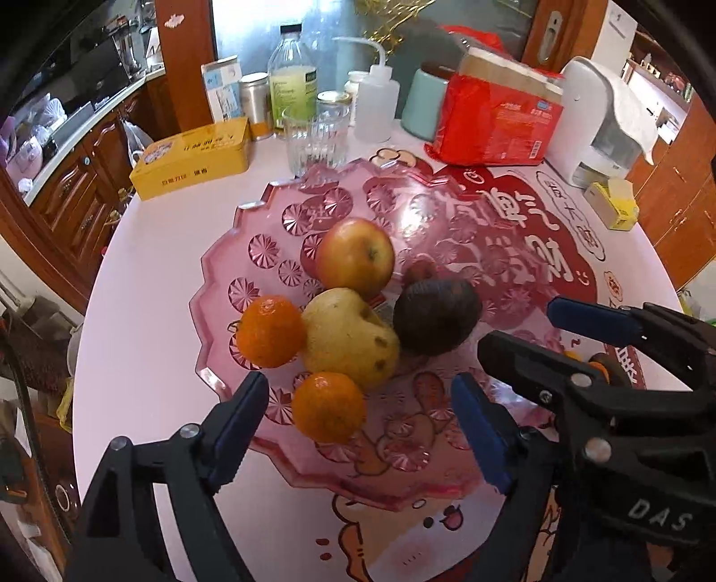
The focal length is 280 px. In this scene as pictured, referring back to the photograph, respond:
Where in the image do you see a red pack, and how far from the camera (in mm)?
[496, 123], 304 mm

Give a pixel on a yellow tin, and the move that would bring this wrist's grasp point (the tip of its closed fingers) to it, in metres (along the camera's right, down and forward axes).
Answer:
(192,157), offset (-0.217, -0.228, 0.150)

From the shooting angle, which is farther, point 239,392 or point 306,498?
point 306,498

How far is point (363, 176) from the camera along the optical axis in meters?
0.242

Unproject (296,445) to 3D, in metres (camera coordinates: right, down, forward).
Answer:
(-0.032, 0.077, 0.133)

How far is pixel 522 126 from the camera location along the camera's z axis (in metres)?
0.319

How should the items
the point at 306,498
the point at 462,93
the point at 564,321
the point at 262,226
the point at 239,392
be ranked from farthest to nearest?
1. the point at 462,93
2. the point at 262,226
3. the point at 306,498
4. the point at 564,321
5. the point at 239,392

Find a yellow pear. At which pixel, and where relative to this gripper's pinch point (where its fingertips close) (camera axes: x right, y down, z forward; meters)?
(348, 341), offset (-0.004, -0.013, 0.027)

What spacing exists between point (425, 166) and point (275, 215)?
25.6cm

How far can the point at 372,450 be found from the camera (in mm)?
149

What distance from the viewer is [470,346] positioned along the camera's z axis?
0.231 meters

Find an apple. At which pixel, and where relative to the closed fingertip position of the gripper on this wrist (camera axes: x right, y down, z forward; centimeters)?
(355, 258), offset (0.0, -6.7, 6.3)

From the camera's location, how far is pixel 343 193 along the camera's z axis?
24.3cm

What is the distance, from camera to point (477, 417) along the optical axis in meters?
0.083

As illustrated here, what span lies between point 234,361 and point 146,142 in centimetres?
167.1

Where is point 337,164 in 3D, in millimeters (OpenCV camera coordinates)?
(-26, -188, 337)

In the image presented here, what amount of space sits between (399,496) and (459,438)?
59 millimetres

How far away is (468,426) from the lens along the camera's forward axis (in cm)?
8.9

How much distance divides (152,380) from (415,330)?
0.757 feet

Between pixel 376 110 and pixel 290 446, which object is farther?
pixel 376 110

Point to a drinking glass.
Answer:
[316, 140]

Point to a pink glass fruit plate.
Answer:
(403, 188)

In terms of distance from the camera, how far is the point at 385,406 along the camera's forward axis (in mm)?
188
